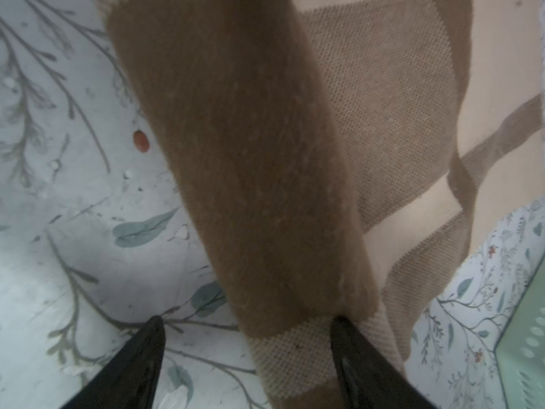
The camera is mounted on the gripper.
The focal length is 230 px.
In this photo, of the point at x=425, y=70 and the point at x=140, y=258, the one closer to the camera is the point at x=140, y=258.
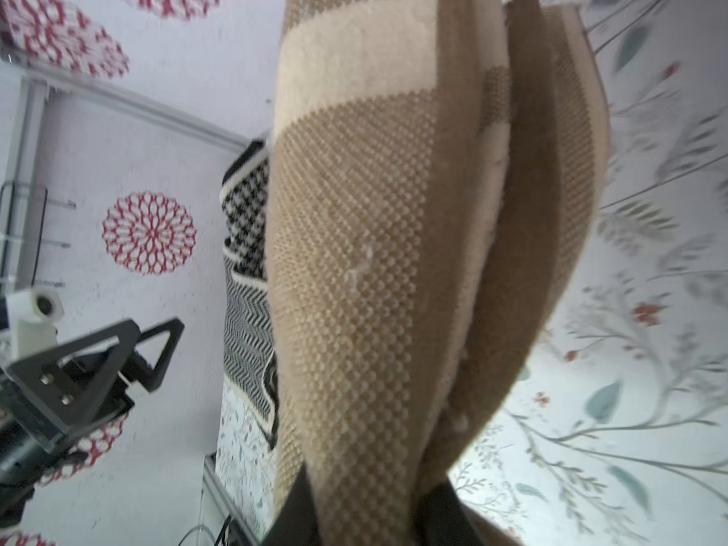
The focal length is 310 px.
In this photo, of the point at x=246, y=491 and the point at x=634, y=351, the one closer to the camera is the point at x=634, y=351.
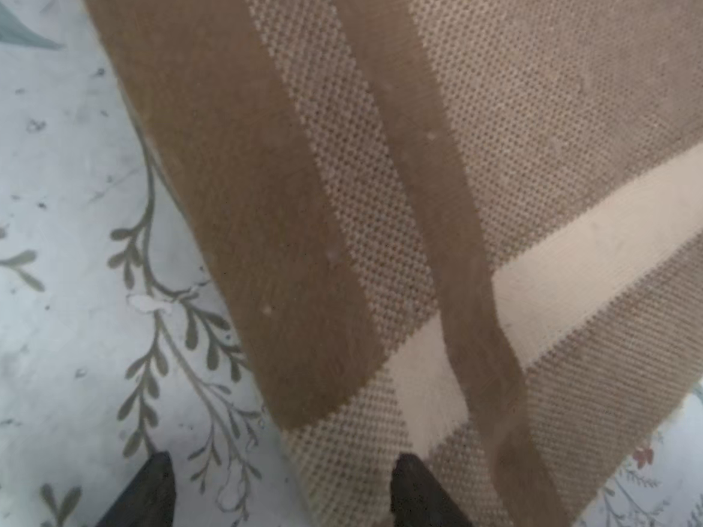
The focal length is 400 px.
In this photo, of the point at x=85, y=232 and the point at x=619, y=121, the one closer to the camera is the point at x=85, y=232.
